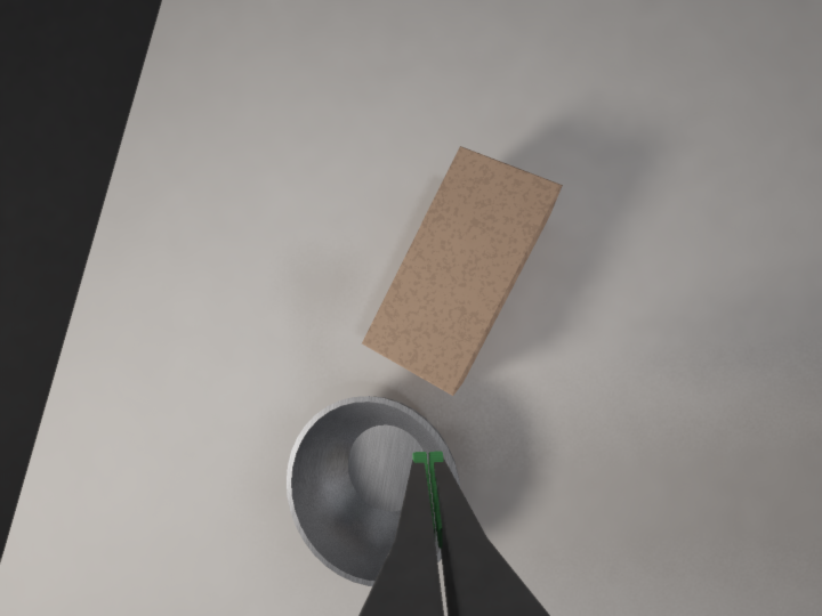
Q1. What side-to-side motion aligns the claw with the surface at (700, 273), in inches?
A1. Right: 6.0 inches.

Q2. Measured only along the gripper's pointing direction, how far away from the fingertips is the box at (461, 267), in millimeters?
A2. 57 millimeters.

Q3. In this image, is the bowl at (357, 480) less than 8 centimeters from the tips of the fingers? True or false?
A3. False.

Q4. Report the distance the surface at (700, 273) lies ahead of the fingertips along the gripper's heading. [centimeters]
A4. 7.0 centimeters.

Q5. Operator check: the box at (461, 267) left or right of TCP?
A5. Right.

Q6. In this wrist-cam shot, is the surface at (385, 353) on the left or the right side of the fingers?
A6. Left.

